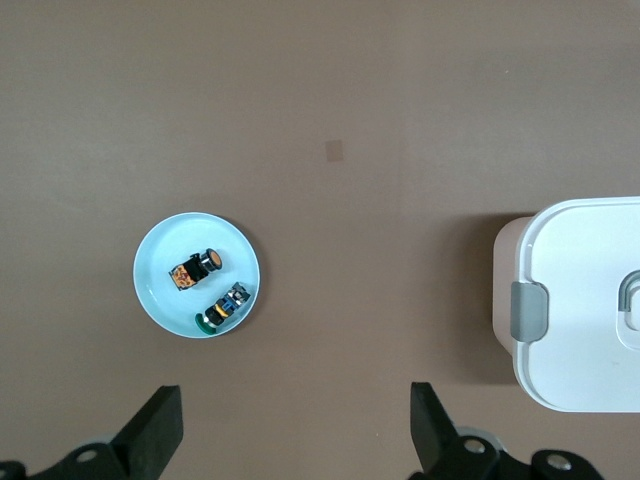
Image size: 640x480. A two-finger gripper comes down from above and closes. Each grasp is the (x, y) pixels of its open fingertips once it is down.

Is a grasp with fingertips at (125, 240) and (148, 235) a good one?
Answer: No

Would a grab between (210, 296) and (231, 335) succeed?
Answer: Yes

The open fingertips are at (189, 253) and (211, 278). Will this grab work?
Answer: Yes

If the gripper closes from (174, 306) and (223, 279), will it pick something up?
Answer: No

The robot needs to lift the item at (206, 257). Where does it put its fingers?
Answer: [[187, 250], [209, 283]]

